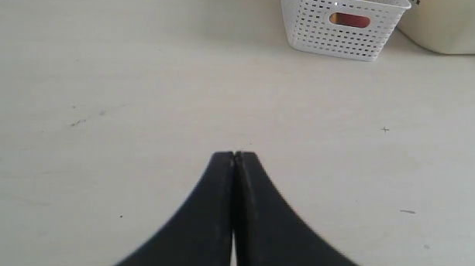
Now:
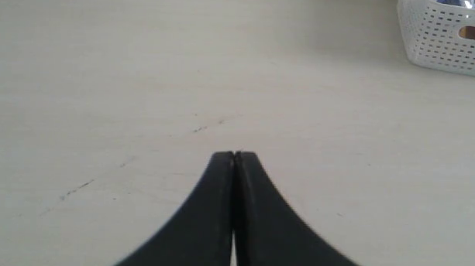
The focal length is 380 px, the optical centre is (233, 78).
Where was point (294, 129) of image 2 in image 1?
[180, 116]
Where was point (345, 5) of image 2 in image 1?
out of view
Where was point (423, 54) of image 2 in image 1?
[301, 39]
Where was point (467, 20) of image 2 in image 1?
[336, 7]
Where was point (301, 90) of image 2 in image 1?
[189, 76]
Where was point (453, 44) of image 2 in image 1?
[325, 29]
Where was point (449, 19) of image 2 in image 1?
[320, 6]
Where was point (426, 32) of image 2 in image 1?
[302, 19]
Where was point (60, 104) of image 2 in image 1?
out of view
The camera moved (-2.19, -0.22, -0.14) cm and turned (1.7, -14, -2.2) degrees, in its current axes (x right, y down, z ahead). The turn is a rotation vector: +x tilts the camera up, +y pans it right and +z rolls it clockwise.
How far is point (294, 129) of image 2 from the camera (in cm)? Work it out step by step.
In image 1: (180, 116)
Lens distortion: small
Without the rotation = (180, 116) rotated by (-1.7, 14, 2.2) degrees = (272, 127)
Disparity in x = 272 - 294 = -22 px
Pixels from centre = 272 - 233 = 39 px
Depth = (focal length * move right - pixels from centre * move ahead) / disparity = (380 * (-2.19) - 39 * (-0.14)) / (-22) = (-832.2 - (-5.46)) / (-22) = -826.74 / (-22) = 37.6 cm
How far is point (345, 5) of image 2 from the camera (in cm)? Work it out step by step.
In image 1: out of view, so can't triangulate
Depth by eye ~ 62.7 cm
